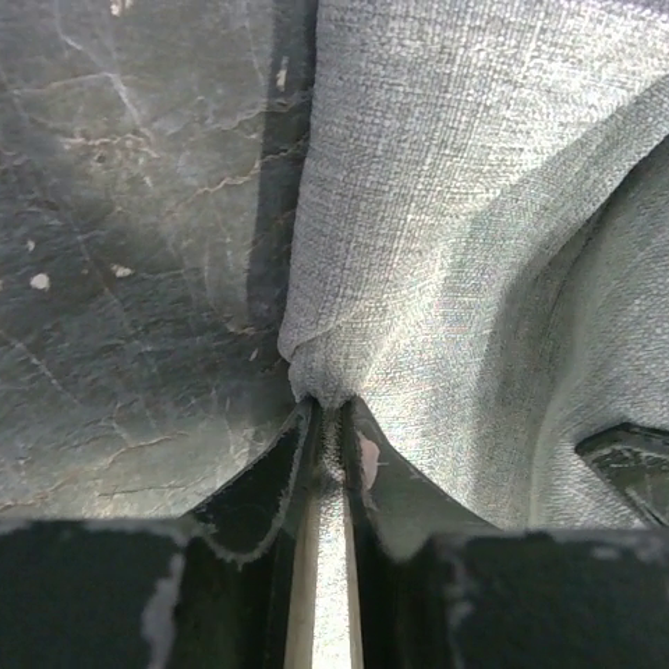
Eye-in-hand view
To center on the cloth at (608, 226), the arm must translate right.
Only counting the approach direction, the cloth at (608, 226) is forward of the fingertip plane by 2.6 cm.
